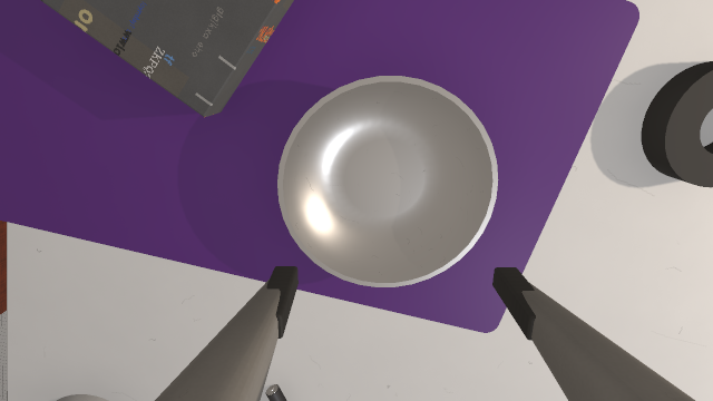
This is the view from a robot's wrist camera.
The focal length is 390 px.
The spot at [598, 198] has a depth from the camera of 25.0 centimeters.
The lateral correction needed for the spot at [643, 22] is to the right.
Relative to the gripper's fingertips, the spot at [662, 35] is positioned 15.8 centimeters right, 9.0 centimeters up and 11.4 centimeters forward.
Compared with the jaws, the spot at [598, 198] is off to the right.
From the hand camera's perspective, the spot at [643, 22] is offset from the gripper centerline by 9.7 centimeters up.
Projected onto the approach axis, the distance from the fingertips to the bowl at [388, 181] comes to 10.9 centimeters.
